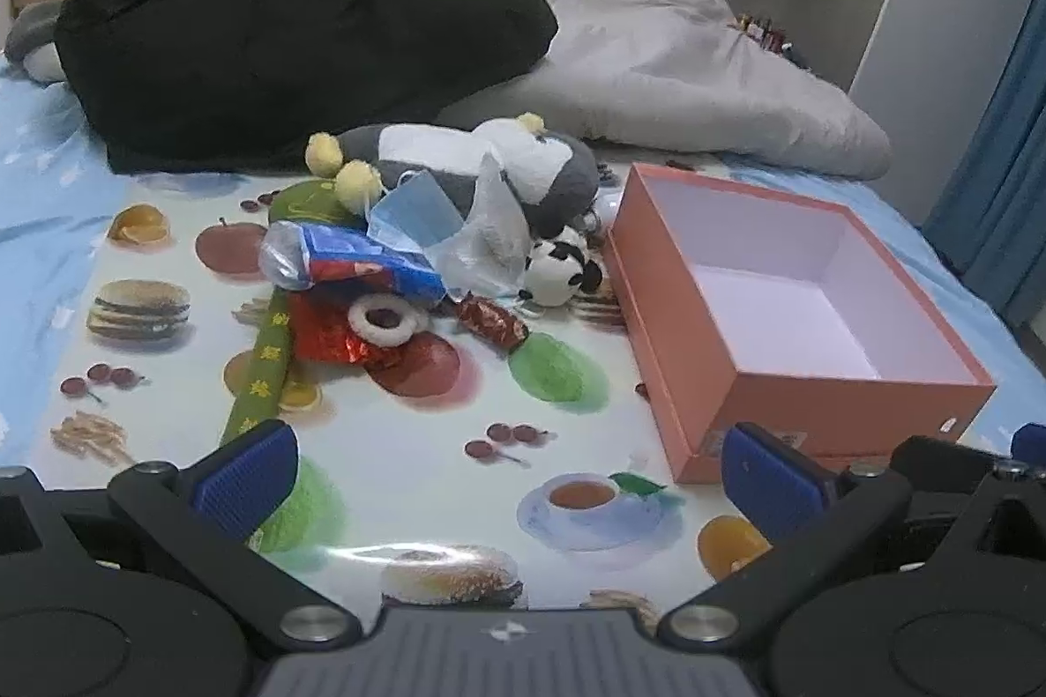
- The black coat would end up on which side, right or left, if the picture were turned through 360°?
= left
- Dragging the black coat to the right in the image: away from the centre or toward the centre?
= toward the centre
